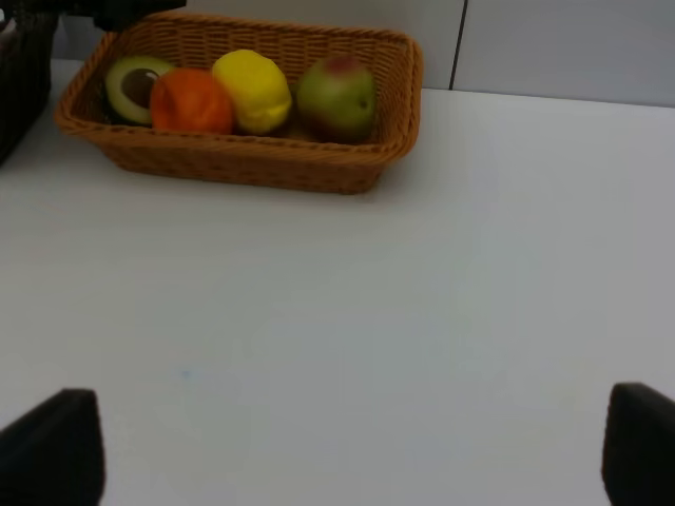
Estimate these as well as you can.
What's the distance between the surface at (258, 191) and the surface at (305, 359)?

around 7.0 inches

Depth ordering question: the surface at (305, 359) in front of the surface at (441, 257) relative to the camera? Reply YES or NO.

YES

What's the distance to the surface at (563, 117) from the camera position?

around 24.3 inches

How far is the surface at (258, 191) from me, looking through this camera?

around 21.1 inches

